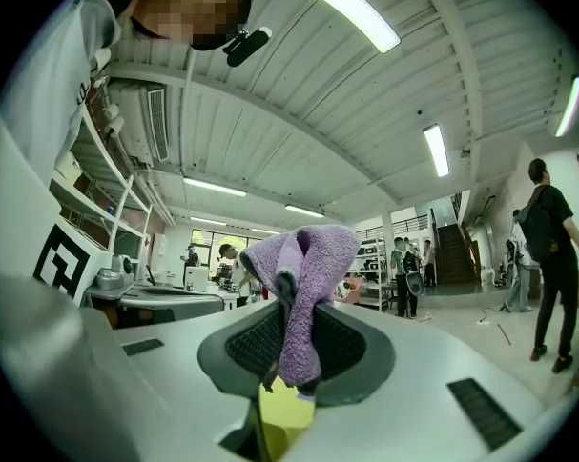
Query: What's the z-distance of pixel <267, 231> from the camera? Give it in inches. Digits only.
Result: 216.9
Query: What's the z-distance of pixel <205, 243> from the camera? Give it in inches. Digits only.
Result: 188.7
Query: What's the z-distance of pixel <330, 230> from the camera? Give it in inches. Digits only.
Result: 4.5
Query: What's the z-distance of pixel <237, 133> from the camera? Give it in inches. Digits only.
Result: 77.7
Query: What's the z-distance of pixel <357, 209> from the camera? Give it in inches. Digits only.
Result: 170.8
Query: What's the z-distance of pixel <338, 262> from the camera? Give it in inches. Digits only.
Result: 4.0
